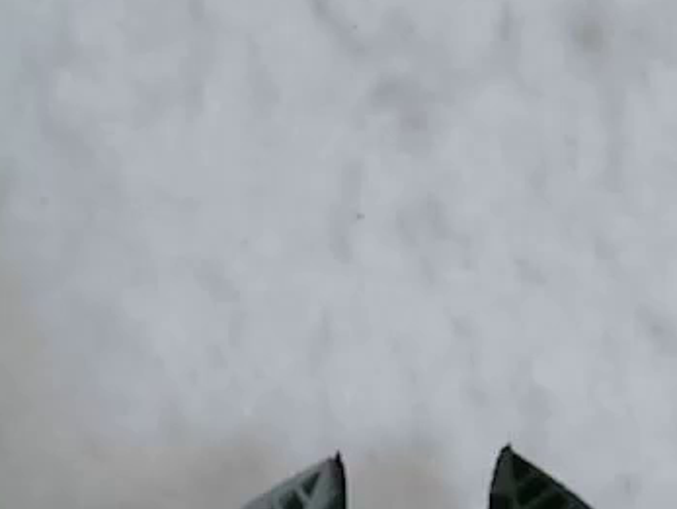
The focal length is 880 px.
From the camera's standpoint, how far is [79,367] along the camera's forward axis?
171 mm

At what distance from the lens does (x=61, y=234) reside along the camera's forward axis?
0.591 feet

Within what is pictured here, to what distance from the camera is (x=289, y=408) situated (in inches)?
6.44

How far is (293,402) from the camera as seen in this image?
16.3 centimetres
